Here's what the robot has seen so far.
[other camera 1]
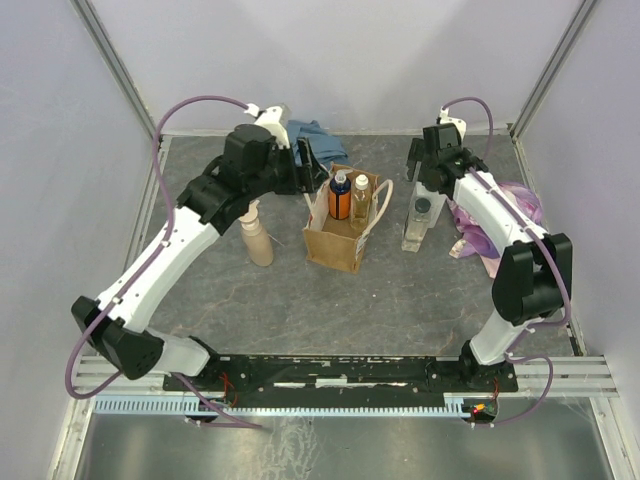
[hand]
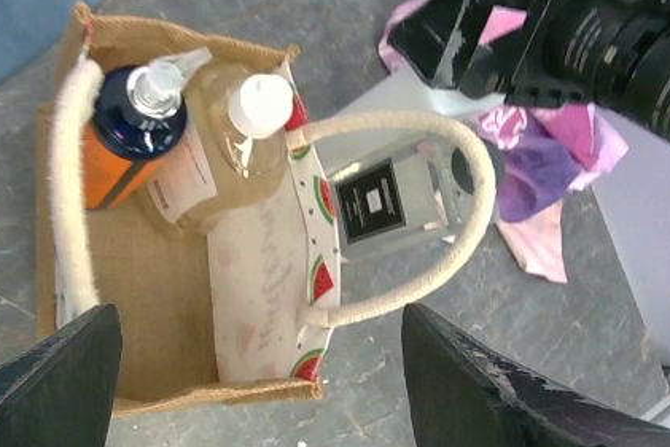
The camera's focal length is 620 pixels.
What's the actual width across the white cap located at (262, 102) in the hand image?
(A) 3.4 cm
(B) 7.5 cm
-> (A)
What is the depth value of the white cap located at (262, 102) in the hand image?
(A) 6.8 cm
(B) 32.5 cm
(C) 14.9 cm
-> (B)
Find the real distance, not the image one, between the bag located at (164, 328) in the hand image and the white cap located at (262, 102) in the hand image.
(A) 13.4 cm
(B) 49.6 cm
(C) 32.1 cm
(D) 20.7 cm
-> (D)
